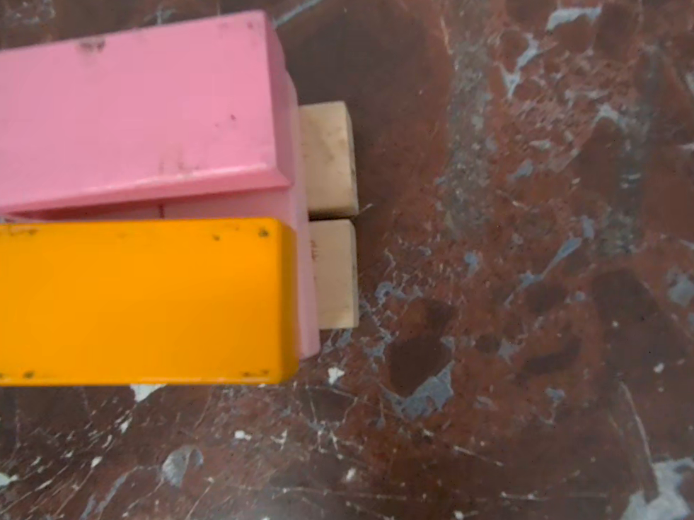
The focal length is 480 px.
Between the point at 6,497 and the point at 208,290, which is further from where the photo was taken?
the point at 6,497

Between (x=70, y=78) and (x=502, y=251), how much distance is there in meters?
0.10

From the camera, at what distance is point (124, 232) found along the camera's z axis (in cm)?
9.2

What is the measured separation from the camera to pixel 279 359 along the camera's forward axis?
0.287ft

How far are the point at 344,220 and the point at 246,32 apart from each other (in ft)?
0.15

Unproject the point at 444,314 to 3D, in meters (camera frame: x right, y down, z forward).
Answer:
(0.026, 0.014, 0.126)

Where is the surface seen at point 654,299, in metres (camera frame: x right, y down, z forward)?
(0.080, 0.010, 0.120)

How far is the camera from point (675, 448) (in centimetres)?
11.6

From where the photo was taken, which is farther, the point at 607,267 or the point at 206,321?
the point at 607,267

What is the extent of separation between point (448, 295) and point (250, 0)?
96mm

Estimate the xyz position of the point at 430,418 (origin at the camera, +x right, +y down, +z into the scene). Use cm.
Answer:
(2.2, 4.0, 12.5)

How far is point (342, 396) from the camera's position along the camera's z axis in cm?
12.8

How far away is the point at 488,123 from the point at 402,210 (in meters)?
0.03

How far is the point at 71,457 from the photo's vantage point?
0.14m

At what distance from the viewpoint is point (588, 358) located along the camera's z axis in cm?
12.1

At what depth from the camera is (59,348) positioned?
92mm

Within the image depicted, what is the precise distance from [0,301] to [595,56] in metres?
0.15

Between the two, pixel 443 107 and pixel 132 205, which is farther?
pixel 443 107

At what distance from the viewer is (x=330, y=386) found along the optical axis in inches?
5.08

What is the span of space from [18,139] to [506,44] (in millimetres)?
116

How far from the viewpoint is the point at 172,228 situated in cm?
9.1
